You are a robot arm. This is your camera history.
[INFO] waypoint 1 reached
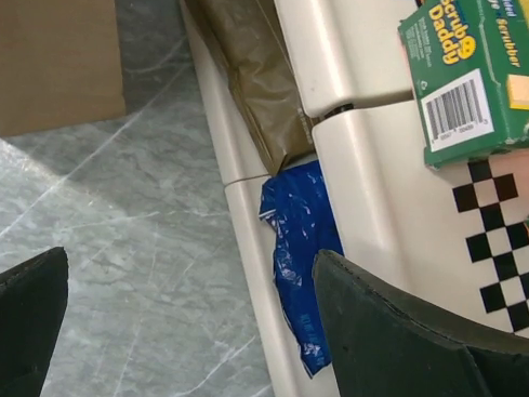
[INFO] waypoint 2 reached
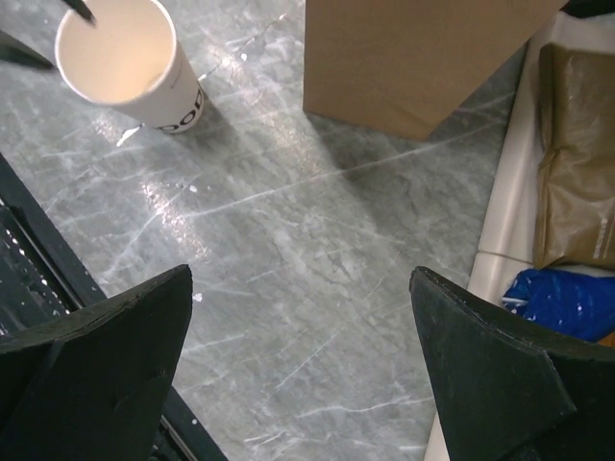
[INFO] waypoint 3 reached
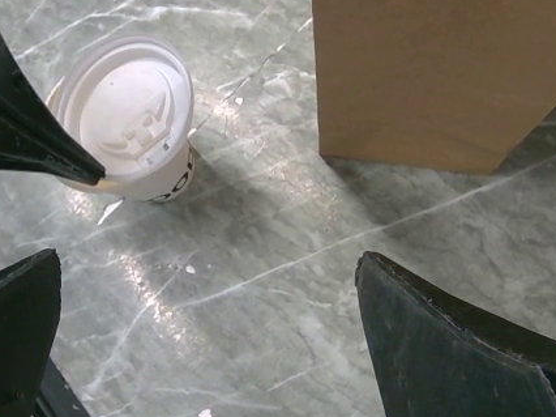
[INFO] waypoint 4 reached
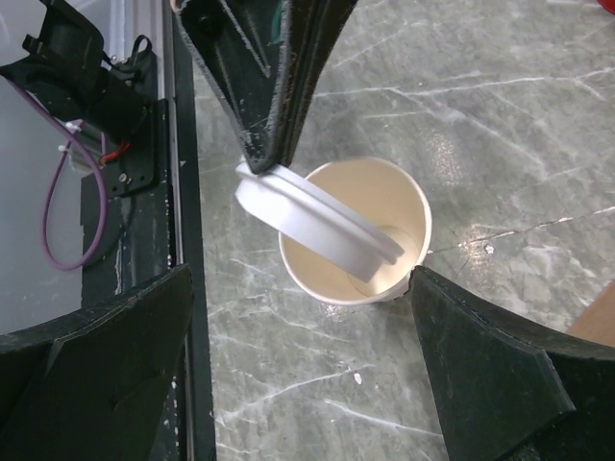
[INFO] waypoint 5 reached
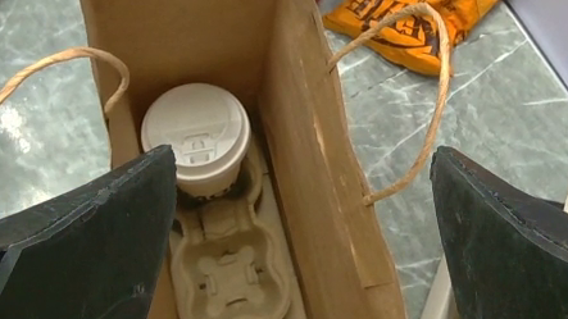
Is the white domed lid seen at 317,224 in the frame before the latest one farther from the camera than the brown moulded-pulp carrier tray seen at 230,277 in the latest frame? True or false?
False.
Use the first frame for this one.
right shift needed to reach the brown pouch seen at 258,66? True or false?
True.
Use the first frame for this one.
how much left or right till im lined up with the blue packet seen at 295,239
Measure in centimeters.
7.9 right
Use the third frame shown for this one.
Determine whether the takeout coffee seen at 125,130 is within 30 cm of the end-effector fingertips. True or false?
True.
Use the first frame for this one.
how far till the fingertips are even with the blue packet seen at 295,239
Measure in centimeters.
12.3
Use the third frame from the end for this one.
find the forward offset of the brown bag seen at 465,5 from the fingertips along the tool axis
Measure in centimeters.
9.4
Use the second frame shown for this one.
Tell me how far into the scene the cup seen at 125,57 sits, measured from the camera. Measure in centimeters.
32.6
